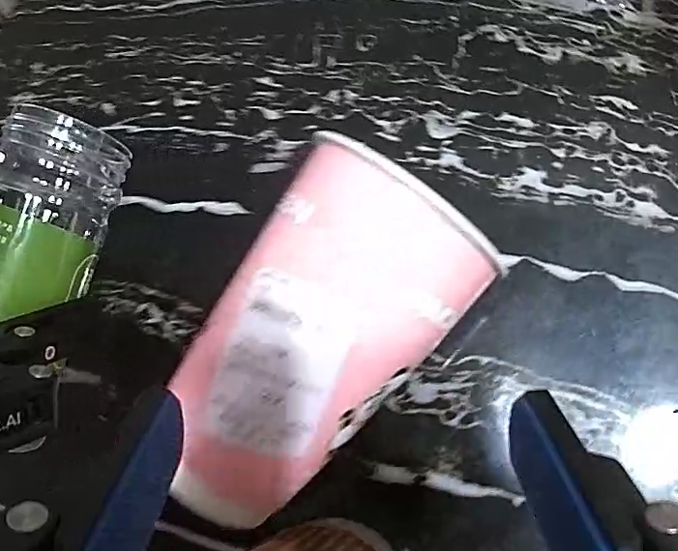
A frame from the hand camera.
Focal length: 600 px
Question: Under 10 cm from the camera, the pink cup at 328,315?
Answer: No.

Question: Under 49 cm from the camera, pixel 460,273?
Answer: Yes.

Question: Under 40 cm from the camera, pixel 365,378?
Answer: Yes.

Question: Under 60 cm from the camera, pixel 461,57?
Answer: Yes.

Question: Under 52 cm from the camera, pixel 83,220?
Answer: Yes.

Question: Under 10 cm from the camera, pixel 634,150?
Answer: No.

